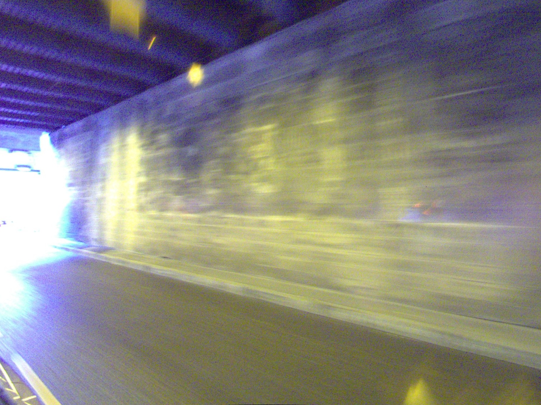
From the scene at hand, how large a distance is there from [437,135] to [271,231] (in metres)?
3.00

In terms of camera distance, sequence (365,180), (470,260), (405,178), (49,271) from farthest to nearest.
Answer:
(49,271)
(365,180)
(405,178)
(470,260)

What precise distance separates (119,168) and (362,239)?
26.1ft

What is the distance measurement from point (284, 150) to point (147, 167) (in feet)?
15.5

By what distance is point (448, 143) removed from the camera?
4080 mm

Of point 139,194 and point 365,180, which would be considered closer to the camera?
point 365,180

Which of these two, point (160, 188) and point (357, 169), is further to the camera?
point (160, 188)

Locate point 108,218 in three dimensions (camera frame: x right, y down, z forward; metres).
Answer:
(-5.09, 0.50, 10.55)

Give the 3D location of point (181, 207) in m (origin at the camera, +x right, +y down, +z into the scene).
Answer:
(-2.04, 0.10, 7.75)

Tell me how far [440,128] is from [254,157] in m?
3.19

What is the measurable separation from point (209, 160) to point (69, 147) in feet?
28.9

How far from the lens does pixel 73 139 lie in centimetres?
1268

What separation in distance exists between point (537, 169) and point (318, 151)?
274 centimetres

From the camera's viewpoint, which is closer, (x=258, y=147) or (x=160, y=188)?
(x=258, y=147)

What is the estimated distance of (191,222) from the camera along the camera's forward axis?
7.51m

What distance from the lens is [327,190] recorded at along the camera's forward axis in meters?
5.21

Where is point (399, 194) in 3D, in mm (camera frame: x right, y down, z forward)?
(1695, -107, 4451)

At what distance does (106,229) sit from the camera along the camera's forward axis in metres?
10.5

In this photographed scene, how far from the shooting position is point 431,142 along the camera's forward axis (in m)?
4.17

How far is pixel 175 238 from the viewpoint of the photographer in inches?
312

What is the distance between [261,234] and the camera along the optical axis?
6.08m

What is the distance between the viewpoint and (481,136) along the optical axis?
3836mm

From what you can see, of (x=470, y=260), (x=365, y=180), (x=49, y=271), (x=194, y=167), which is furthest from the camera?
(x=49, y=271)
